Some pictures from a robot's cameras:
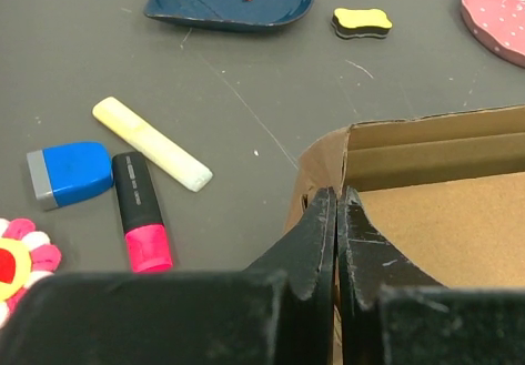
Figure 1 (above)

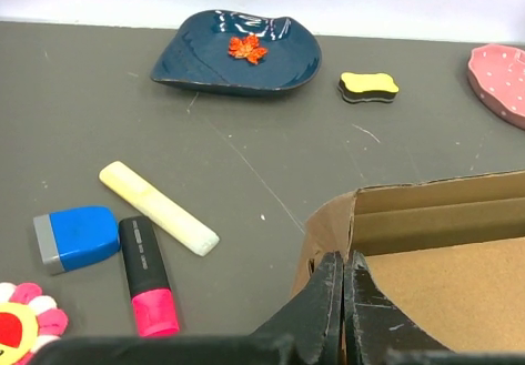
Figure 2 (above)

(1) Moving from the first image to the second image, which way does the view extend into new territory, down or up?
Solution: up
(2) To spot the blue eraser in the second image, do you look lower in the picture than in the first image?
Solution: yes
